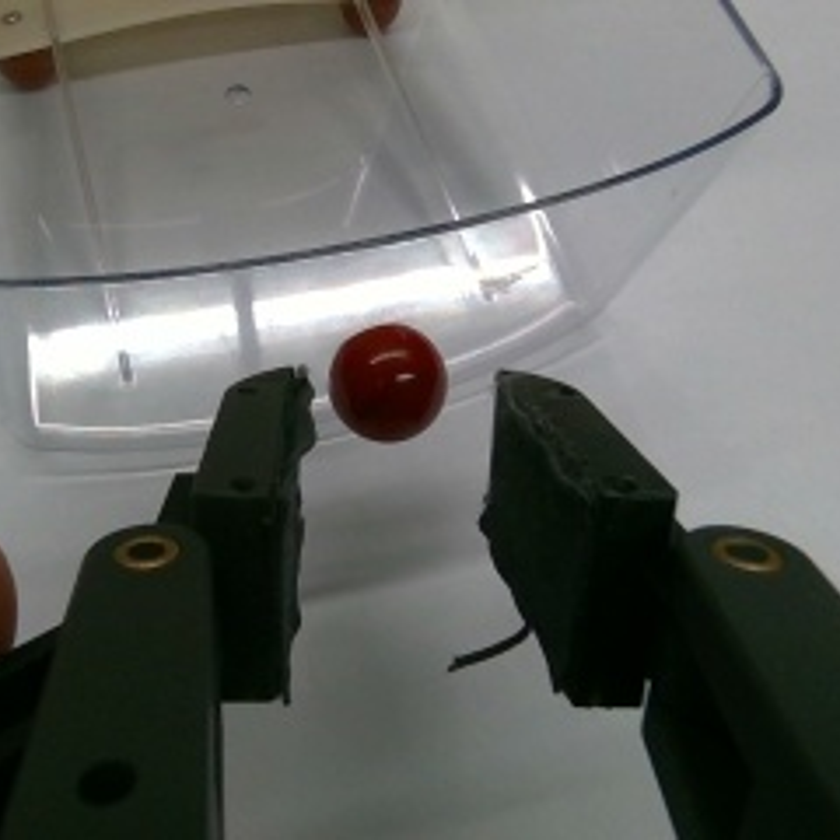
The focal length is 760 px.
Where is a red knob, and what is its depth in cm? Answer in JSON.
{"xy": [390, 379], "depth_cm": 10.1}
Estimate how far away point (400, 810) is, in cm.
11.3
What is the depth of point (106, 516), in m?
0.138
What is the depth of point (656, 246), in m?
0.174
